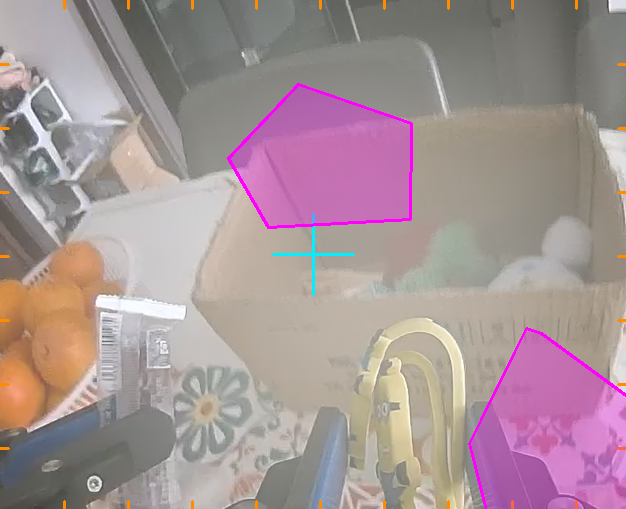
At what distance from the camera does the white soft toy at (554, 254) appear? About 29.8 centimeters from the camera.
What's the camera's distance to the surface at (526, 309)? 20.1 centimeters, roughly.
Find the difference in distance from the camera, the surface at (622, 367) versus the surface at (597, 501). Estimated 5.2 centimeters.
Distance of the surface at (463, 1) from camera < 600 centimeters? yes
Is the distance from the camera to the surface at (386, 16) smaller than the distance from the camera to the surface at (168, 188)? no
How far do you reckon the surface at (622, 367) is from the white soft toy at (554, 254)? Roughly 10.0 centimeters in a straight line.
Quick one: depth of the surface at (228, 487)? Estimated at 34.6 centimeters.
